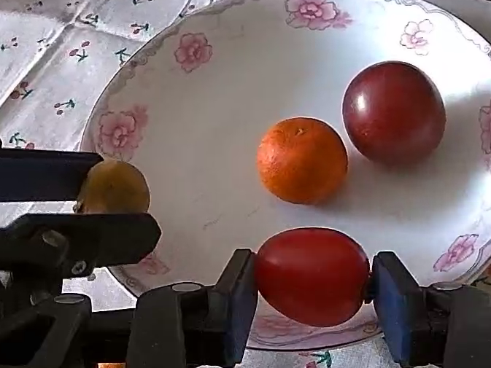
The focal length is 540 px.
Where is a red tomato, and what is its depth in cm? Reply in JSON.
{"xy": [312, 277], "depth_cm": 13.7}
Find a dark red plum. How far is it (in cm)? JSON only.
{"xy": [394, 113], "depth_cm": 20.2}
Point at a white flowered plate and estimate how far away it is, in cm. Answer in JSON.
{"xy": [214, 100], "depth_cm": 25.5}
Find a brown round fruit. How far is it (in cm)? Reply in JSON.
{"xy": [115, 188], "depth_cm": 17.4}
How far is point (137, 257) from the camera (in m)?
0.165
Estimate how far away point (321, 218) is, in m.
0.212
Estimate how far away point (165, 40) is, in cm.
25.2
